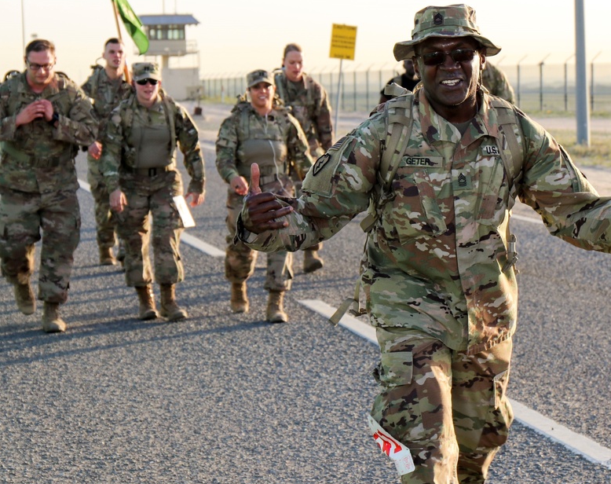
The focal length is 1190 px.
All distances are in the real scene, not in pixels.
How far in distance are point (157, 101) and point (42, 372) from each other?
8.45ft

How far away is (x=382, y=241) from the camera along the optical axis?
4311 millimetres

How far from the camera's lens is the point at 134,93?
9381 millimetres

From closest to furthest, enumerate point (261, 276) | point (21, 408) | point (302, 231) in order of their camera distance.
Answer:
point (302, 231), point (21, 408), point (261, 276)

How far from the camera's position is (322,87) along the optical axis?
463 inches

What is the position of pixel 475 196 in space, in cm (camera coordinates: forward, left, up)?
(416, -60, 16)

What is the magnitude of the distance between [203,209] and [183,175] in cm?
637

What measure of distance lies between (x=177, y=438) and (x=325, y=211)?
2.38 meters

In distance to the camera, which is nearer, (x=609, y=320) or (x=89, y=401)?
(x=89, y=401)

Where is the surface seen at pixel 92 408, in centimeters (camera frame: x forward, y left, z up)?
(682, 122, -96)

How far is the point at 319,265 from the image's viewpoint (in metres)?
11.3

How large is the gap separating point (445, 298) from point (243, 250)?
5.26m

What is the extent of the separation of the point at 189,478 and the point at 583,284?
5648 mm

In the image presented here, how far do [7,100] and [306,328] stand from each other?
2.85 meters

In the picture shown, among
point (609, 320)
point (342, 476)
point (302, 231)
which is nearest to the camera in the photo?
point (302, 231)

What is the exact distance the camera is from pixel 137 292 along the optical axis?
9884 millimetres

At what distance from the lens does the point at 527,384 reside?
7067 mm

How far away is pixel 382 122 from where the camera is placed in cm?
421

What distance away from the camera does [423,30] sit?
419 cm

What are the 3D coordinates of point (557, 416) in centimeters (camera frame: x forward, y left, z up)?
(637, -136, -94)

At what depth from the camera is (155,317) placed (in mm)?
9356

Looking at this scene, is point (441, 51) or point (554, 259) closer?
point (441, 51)

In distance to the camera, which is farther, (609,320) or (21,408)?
(609,320)
